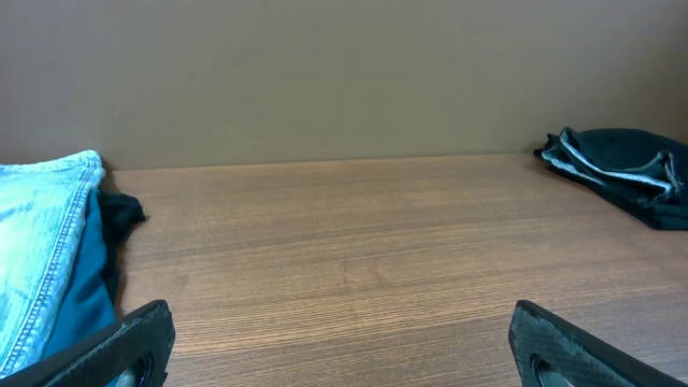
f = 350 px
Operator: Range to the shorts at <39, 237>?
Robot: approx. 32.3 centimeters
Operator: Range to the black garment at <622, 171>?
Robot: approx. 54.9 centimeters
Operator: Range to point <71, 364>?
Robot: approx. 6.1 centimeters
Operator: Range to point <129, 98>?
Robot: approx. 52.1 centimeters
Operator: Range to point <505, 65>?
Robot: approx. 61.0 centimeters
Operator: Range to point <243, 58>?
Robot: approx. 52.3 centimeters
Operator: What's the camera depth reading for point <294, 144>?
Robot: approx. 61.1 centimeters
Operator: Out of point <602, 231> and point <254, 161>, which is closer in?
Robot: point <602, 231>
